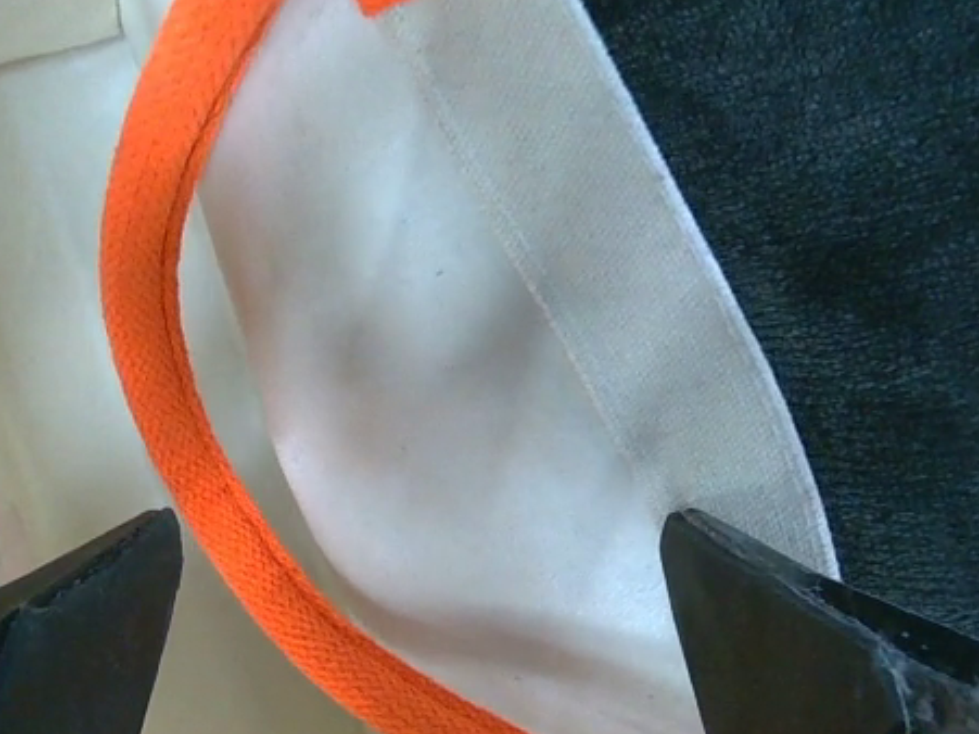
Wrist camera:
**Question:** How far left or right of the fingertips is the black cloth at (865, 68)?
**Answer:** right: 6.1 cm

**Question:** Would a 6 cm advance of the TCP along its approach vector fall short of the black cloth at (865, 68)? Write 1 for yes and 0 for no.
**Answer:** 0

